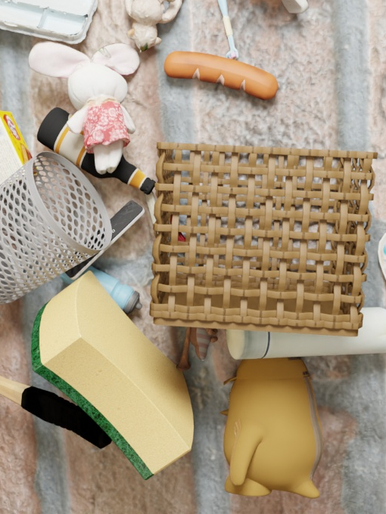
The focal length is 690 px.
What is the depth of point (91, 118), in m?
0.913
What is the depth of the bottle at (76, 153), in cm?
100.6
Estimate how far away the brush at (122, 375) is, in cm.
94.7
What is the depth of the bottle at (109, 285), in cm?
104.2
